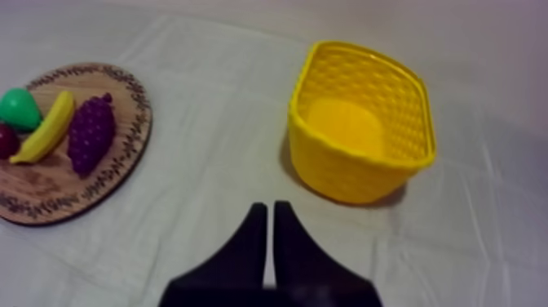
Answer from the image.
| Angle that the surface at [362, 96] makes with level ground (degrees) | 76 |
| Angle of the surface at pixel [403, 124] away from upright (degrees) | 16 |
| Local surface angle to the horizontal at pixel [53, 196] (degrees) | 9 |
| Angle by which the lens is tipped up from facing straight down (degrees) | 39 |
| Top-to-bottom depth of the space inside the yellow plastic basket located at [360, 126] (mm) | 106 |
